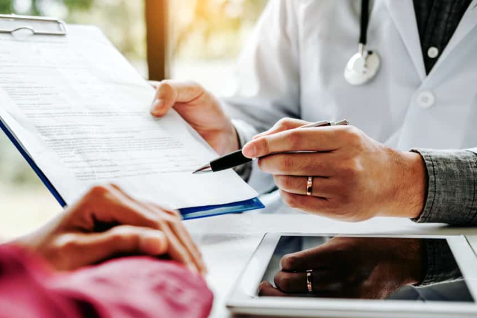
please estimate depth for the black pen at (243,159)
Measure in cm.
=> 66.4
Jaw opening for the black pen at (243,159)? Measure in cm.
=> 1.2
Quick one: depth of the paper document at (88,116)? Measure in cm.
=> 69.4
